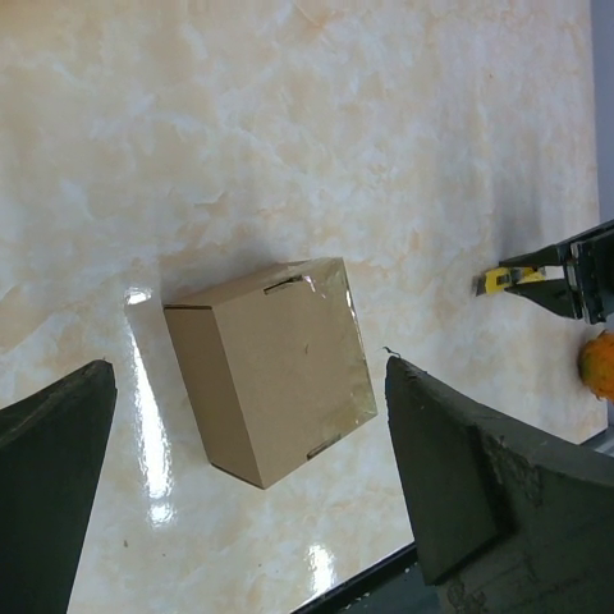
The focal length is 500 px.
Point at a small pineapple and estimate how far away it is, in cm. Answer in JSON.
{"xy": [612, 358], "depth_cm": 61.8}
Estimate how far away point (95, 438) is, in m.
0.13
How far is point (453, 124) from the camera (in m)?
0.50
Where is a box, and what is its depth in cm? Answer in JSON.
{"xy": [267, 344], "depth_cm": 28.5}
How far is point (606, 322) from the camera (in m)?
0.72
